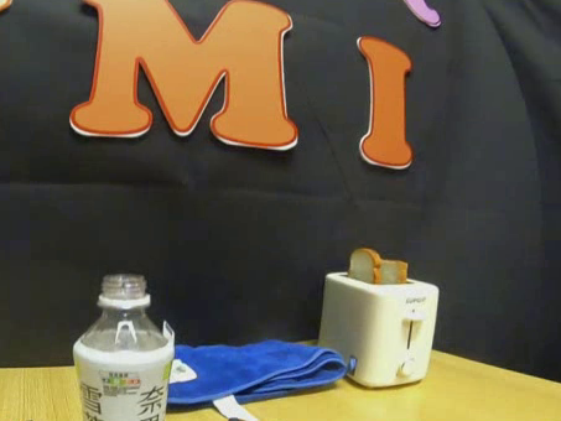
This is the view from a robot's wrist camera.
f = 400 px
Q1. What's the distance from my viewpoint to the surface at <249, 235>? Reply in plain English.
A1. The distance from the camera to the surface at <249, 235> is 0.652 meters.

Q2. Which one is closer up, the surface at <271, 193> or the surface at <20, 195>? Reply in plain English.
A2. Between the surface at <271, 193> and the surface at <20, 195>, the one closer to the camera is the surface at <20, 195>.

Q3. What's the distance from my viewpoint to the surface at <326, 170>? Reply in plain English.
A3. The z-distance from the camera to the surface at <326, 170> is 0.721 meters.

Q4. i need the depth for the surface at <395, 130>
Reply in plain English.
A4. The surface at <395, 130> has a depth from the camera of 0.780 meters.

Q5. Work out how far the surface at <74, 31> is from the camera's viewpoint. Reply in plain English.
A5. The distance from the camera to the surface at <74, 31> comes out to 0.501 meters.

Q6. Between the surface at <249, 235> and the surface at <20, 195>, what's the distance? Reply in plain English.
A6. From the surface at <249, 235> to the surface at <20, 195> it is 0.367 meters.

